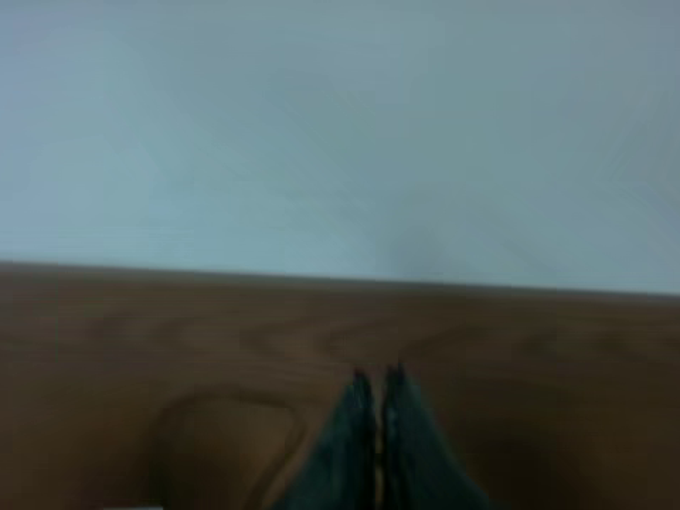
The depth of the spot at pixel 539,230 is 51.8 cm.
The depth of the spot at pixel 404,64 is 42.1 cm.
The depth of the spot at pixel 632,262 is 53.3 cm.
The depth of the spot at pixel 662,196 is 47.2 cm.
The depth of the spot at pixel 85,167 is 53.3 cm.
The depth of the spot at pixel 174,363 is 53.0 cm.
